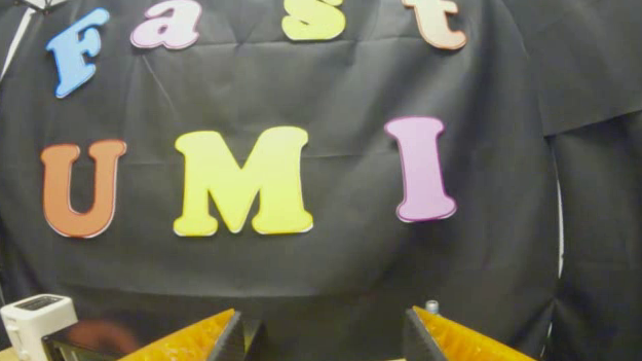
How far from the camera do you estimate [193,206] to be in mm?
838

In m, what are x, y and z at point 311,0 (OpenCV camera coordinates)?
(-0.029, -0.686, 0.962)

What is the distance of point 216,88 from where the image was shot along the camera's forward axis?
0.89 m

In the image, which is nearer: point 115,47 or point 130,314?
point 130,314

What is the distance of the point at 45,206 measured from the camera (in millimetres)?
751

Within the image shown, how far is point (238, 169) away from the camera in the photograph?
0.87m

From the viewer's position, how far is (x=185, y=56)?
884mm

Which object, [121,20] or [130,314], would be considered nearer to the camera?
[130,314]

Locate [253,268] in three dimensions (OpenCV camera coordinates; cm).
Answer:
(-17.7, 26.2, 82.9)

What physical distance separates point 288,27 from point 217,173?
21.97 inches

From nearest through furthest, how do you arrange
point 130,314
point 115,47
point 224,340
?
point 224,340 → point 130,314 → point 115,47

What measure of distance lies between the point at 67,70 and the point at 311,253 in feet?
3.46

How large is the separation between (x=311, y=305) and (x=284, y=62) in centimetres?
78.7

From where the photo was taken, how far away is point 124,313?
0.75m

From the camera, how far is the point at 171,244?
81.4cm

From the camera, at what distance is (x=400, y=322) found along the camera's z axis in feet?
2.76

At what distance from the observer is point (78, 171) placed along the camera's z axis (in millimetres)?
792

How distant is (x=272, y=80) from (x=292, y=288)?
0.66 meters

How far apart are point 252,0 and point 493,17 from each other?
88.9 cm

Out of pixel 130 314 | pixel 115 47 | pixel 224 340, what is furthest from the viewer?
pixel 115 47

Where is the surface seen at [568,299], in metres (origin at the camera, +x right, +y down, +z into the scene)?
(0.780, 0.417, 0.754)

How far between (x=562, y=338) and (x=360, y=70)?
3.875ft

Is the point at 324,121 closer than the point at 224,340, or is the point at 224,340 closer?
the point at 224,340
